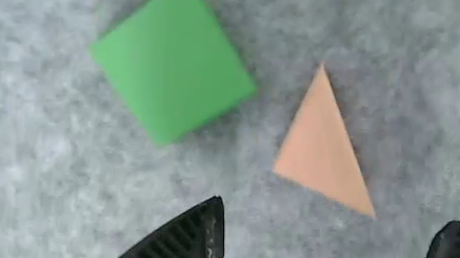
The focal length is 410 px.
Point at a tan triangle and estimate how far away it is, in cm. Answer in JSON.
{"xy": [317, 158], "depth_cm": 13.1}
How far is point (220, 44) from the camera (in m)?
0.12
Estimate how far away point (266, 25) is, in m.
0.12
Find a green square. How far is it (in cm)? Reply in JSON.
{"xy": [171, 61], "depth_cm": 11.8}
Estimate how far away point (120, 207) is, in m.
0.14
